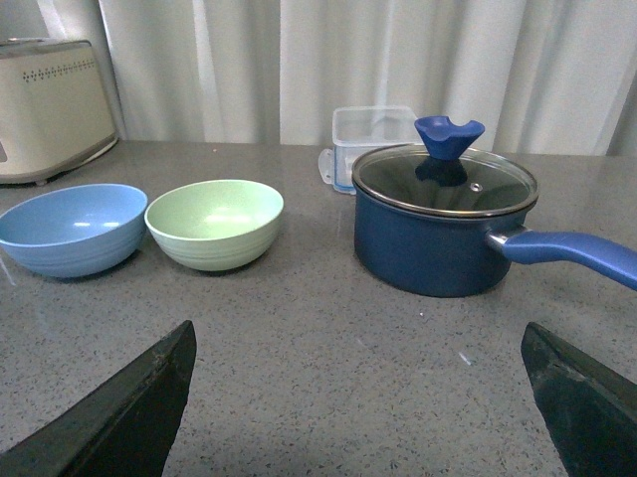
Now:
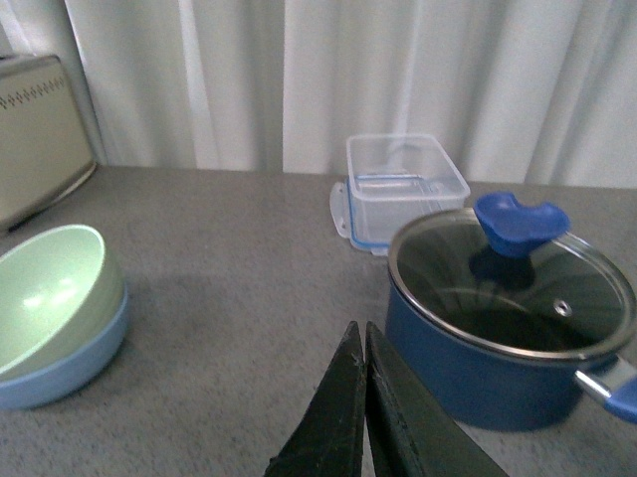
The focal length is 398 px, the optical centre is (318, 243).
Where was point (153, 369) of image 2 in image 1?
[168, 262]
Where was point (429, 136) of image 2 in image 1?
[406, 109]
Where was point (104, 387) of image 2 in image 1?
[129, 272]
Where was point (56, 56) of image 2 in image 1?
[87, 41]
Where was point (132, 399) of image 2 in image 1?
[152, 278]
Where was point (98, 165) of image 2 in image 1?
[119, 139]
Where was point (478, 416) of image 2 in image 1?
[419, 282]
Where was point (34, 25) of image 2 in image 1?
[71, 16]
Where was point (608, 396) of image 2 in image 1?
[504, 242]
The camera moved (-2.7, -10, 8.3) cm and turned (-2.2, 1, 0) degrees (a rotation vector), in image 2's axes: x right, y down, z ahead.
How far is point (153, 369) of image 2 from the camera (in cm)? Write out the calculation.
Match in image 1: (168, 262)
Lens distortion: small
With the camera's turn undone = (168, 262) rotated by (2.2, -1, 0) degrees = (160, 247)
Shift in y = 247 - 369 = -122 px
Pixels from centre = 247 - 243 = 4 px
Depth = (focal length * move down - pixels from centre * move ahead) / shift = (398 * (-10) - 4 * 8.3) / (-122) = (-3980 - 33.2) / (-122) = -4013.2 / (-122) = 32.9 cm
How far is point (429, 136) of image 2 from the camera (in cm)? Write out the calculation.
Match in image 1: (406, 109)
Lens distortion: small
With the camera's turn undone = (406, 109) rotated by (2.2, -1, 0) degrees = (400, 92)
Shift in y = 92 - 136 = -44 px
Pixels from centre = 92 - 243 = -151 px
Depth = (focal length * move down - pixels from centre * move ahead) / shift = (398 * (-10) - (-151) * 8.3) / (-44) = (-3980 - (-1253.3)) / (-44) = -2726.7 / (-44) = 62.0 cm
